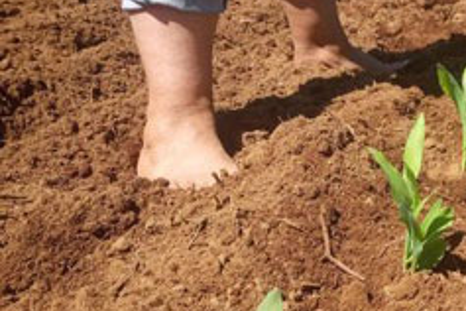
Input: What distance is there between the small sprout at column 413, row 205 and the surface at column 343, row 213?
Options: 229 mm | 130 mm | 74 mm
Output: 130 mm
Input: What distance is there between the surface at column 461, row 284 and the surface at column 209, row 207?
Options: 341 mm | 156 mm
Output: 341 mm
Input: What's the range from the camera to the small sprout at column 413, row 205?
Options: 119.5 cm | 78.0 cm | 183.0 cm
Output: 119.5 cm
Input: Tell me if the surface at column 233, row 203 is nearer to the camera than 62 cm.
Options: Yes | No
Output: No
